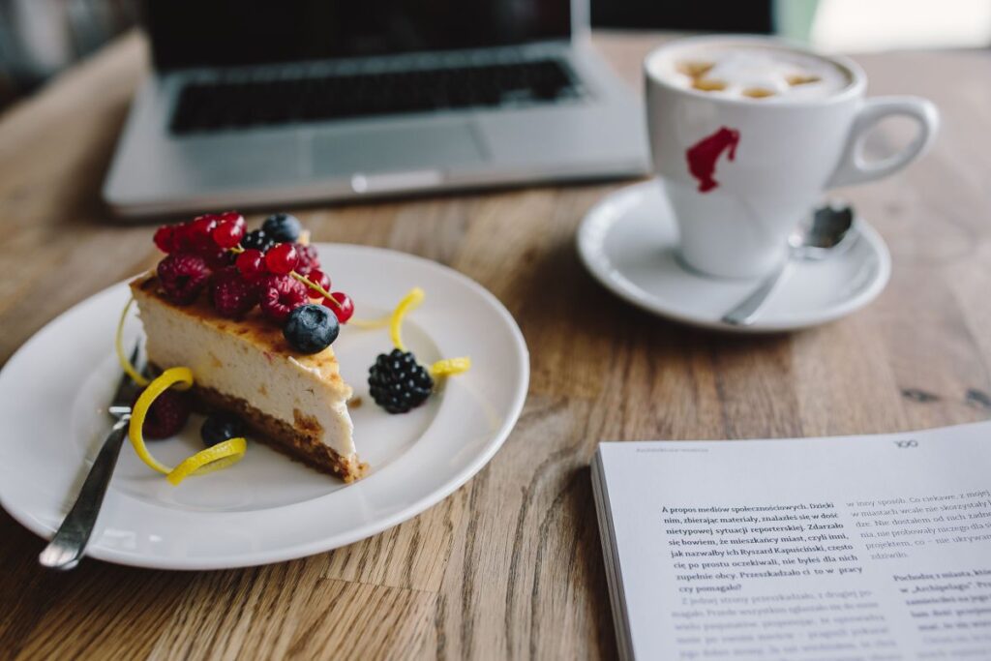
**What's the distance from my viewpoint to the white coffee cup, in centimeters? Number only.**
47.6

**which is deeper the white saucer @ 703,300 or the fork**
white saucer

**how big is the laptop keyboard lengthwise
Measure in centimeters. Number only.**
25.4

**What's the distance to the laptop keyboard from the camera position, in centimeters? Number only.**
68.7

**is the white coffee cup thinner than 5 cm across
Return a boolean.**
False

**What's the physical length of the white saucer @ 703,300, in centimeters? Number only.**
14.3

